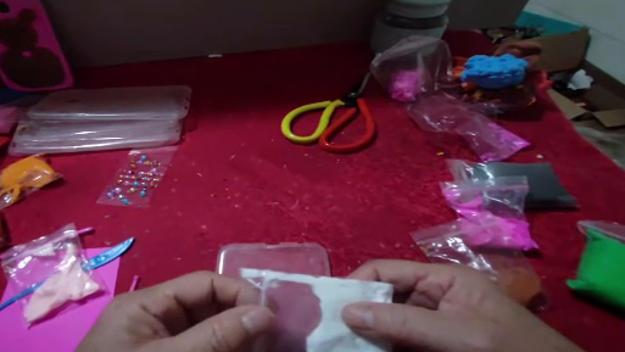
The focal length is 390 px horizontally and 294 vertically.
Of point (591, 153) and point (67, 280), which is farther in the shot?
point (591, 153)

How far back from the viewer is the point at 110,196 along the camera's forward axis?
312mm

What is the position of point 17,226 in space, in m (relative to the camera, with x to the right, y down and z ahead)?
(-0.242, 0.057, 0.286)

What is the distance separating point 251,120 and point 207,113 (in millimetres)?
50

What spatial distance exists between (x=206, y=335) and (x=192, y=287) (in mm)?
33

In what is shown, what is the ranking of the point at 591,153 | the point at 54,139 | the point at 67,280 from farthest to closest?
the point at 591,153 → the point at 54,139 → the point at 67,280

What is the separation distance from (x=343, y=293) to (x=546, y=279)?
0.168m

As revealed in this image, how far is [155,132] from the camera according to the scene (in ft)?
1.173

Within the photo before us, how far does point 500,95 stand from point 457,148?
0.276 feet

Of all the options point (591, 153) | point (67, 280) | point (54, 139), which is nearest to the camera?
point (67, 280)

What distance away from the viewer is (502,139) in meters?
0.390

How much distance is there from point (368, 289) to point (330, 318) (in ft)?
0.088

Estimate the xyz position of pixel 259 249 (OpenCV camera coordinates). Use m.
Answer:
(-0.041, 0.072, 0.292)

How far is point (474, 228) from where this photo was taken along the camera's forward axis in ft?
1.004

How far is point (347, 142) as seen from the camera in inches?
14.74

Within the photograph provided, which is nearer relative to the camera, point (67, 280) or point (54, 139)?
point (67, 280)

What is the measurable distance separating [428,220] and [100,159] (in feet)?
0.973

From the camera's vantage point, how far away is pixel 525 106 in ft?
1.318

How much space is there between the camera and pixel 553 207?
33.7 centimetres

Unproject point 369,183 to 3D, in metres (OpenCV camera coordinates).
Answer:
(0.046, 0.007, 0.347)

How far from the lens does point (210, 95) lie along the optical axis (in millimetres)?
420

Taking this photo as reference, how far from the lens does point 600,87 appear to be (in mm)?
1550
